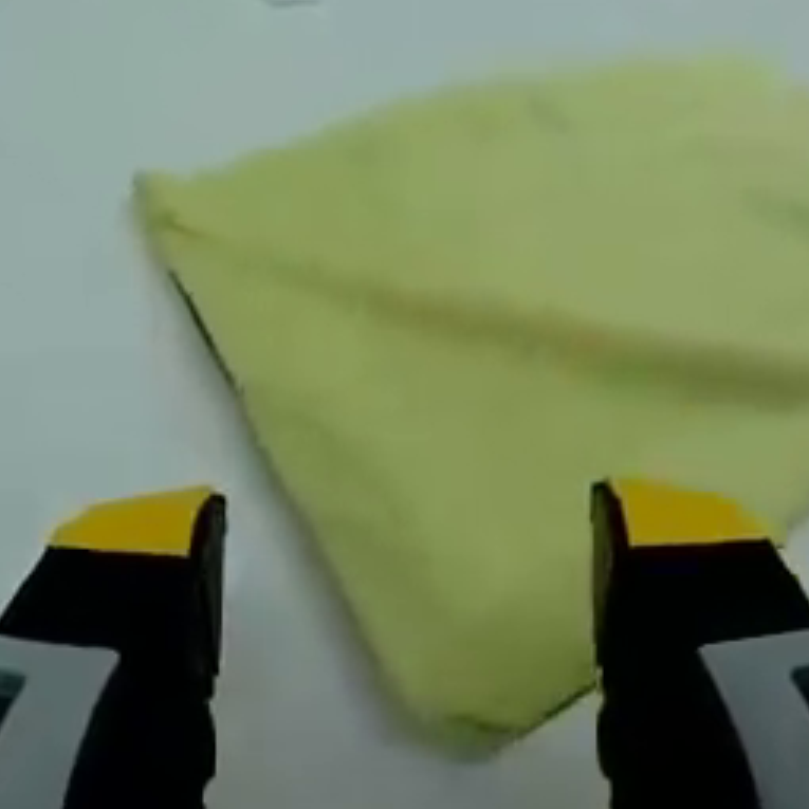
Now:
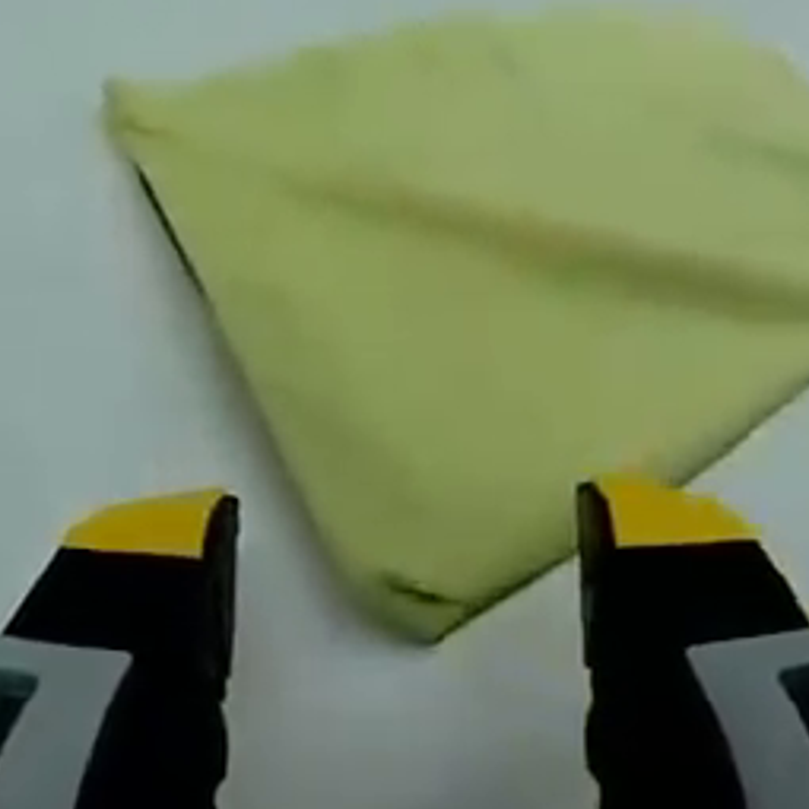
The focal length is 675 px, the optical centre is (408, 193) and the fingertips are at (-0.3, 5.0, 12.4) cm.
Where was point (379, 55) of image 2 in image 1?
[413, 129]
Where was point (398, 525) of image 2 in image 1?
[452, 654]
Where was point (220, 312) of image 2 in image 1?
[264, 433]
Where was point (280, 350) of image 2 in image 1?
[329, 477]
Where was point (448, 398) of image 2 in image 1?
[496, 519]
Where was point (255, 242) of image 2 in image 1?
[299, 358]
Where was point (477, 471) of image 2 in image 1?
[524, 594]
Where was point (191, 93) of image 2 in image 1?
[225, 183]
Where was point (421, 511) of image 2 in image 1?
[471, 639]
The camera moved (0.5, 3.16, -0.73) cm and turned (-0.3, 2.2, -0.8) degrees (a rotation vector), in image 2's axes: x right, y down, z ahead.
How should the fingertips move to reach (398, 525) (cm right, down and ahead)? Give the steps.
In image 1: (452, 654)
Lens distortion: too large to triangulate
Depth ≈ 14.2 cm
Right of the camera ≈ -0.2 cm
Down from the camera ≈ 7.6 cm
From the fingertips = (right, down, depth) − fingertips = (-0.2, 7.6, 14.2) − (-0.3, 5.0, 12.4) = (0.1, 2.6, 1.8) cm
Would closing now pinch that exact spot? no
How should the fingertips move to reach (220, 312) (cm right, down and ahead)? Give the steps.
In image 1: (264, 433)
Lens distortion: too large to triangulate
Depth ≈ 17.6 cm
Right of the camera ≈ -5.1 cm
Down from the camera ≈ 3.2 cm
From the fingertips = (right, down, depth) − fingertips = (-5.1, 3.2, 17.6) − (-0.3, 5.0, 12.4) = (-4.8, -1.8, 5.2) cm
Would closing now pinch that exact spot? no
